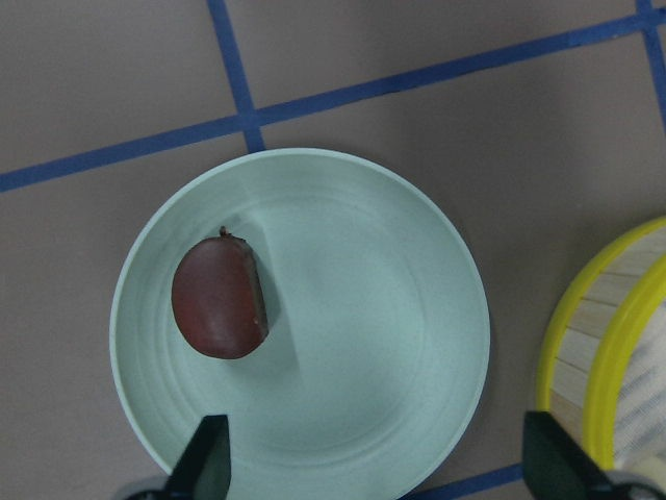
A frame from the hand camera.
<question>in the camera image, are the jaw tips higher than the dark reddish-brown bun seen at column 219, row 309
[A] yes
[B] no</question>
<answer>B</answer>
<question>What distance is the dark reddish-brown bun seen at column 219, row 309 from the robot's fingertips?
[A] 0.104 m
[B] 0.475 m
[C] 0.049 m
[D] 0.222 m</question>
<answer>A</answer>
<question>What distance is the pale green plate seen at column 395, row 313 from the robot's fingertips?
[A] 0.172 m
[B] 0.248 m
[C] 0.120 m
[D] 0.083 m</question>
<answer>C</answer>
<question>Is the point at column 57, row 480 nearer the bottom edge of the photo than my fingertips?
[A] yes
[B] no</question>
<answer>A</answer>
